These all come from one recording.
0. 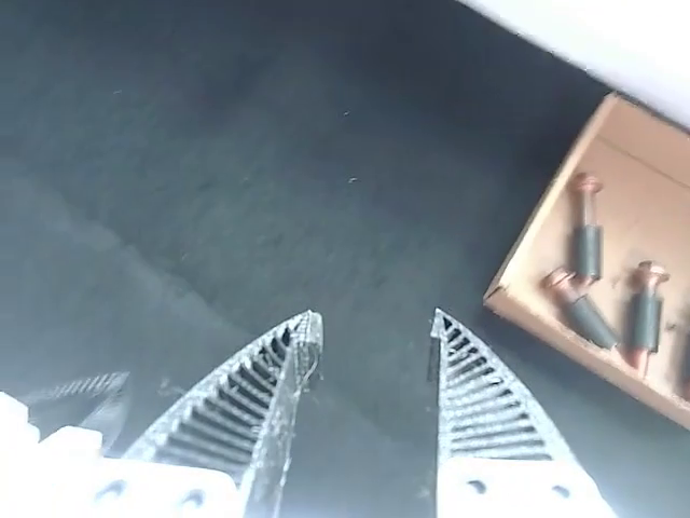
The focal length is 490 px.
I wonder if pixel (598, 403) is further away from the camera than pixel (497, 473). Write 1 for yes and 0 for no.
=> 1
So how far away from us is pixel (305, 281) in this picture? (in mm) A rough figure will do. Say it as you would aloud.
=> three hundred twenty-seven millimetres
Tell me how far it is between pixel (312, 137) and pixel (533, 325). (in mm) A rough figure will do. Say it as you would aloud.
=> one hundred ninety-eight millimetres
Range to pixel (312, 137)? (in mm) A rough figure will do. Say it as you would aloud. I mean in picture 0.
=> three hundred sixty millimetres
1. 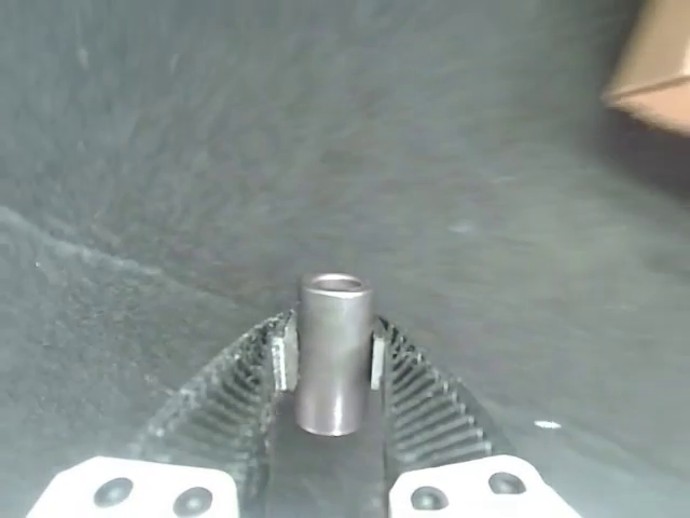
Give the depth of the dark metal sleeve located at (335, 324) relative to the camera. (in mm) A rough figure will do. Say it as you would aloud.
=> one hundred seventeen millimetres
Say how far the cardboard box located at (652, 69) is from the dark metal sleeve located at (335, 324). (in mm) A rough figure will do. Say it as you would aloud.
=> one hundred nine millimetres
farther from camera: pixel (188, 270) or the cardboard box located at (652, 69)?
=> pixel (188, 270)
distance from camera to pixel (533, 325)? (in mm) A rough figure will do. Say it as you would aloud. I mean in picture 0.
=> three hundred millimetres
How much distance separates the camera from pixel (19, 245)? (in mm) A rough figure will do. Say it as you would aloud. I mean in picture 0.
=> three hundred thirty-six millimetres
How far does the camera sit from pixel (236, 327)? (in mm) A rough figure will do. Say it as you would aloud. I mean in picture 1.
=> one hundred seventy millimetres
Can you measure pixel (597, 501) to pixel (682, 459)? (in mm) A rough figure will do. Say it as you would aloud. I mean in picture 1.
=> thirty-two millimetres
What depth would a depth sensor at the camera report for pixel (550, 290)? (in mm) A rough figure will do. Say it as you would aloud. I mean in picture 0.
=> three hundred eighteen millimetres
